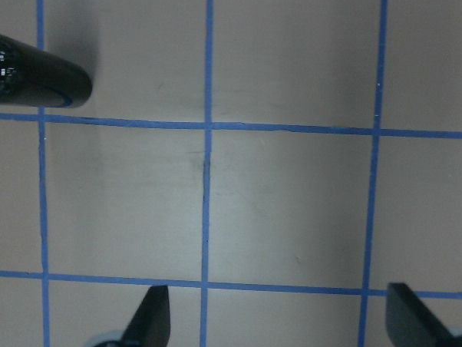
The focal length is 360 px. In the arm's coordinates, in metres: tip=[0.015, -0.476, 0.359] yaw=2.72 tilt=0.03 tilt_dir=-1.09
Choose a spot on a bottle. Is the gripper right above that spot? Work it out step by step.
Bottle: at (36, 79)
Going straight down, the gripper lands at: (262, 183)
Error right in the image ≈ -0.245 m
Error up in the image ≈ 0.132 m
Image right, in the arm's axes = (cos(yaw), sin(yaw)) = (cos(2.72), sin(2.72)) = (-0.912, 0.409)
Image up, in the arm's axes = (-sin(yaw), cos(yaw)) = (-0.409, -0.912)
Move = error right × image right + error up × image up = -0.245 × (-0.912, 0.409) + 0.132 × (-0.409, -0.912) = (0.169, -0.221) m
New position = tip + move = (0.015, -0.476) + (0.169, -0.221) = (0.184, -0.697) m
Distance to move = √(0.169² + (-0.221)²) = 0.278 m
Lined up (within 0.02 m)? 0.278 ≥ 0.02, so no
